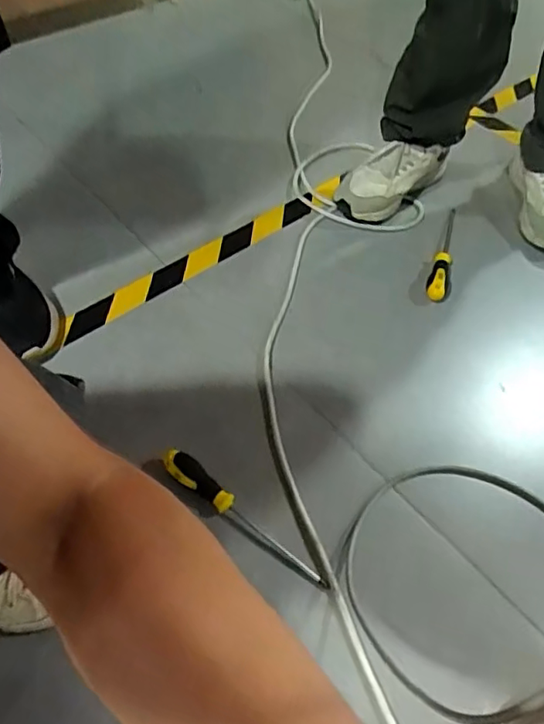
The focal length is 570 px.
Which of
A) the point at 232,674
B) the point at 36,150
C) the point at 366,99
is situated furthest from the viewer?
the point at 366,99

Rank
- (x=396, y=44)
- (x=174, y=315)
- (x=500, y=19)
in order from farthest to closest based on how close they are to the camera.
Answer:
(x=396, y=44), (x=174, y=315), (x=500, y=19)

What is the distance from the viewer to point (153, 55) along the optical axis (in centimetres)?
106.9

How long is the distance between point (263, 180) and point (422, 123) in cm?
28.5

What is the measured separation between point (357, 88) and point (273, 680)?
116.4cm

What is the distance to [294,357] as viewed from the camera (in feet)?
2.79

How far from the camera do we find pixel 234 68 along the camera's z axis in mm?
1053

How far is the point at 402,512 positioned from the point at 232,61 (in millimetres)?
838

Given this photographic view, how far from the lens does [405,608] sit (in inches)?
27.68

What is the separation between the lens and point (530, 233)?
1.00m

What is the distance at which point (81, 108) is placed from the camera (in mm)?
970

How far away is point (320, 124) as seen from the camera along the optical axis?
3.995ft

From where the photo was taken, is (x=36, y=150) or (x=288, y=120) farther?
(x=288, y=120)

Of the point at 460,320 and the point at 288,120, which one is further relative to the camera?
the point at 288,120

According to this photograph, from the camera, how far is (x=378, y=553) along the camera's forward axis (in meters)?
0.73

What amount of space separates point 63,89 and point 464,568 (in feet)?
3.13

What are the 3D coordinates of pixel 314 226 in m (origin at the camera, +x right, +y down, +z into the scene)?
(0.072, -0.227, 0.962)

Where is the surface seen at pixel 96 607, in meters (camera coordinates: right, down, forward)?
(-0.071, 0.099, 0.232)

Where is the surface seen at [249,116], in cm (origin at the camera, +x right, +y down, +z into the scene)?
(-4.3, -46.8, 109.2)

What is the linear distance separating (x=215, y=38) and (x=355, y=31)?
26.5cm

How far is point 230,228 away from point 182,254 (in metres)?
0.10

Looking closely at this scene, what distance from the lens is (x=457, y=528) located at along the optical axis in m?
0.75

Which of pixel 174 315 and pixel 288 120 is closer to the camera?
pixel 174 315
